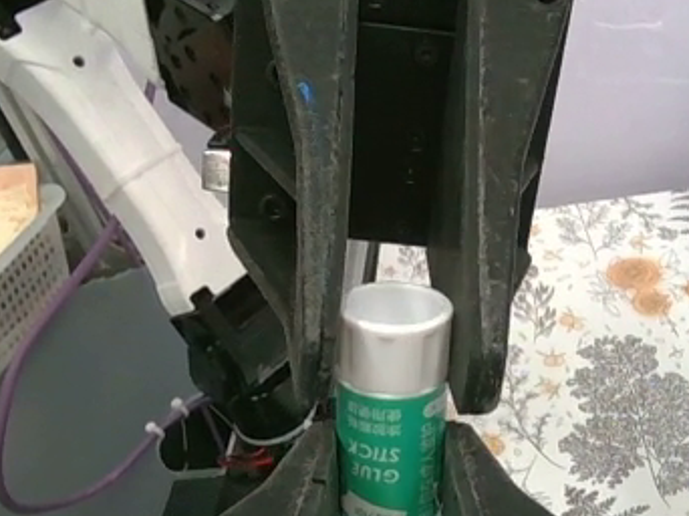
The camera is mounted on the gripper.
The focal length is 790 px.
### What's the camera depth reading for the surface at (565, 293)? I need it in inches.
about 25.6 in

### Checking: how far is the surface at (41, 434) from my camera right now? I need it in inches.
about 26.6 in

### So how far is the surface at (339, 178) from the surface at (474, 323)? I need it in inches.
about 1.3 in

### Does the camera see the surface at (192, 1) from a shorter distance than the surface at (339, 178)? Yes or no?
no

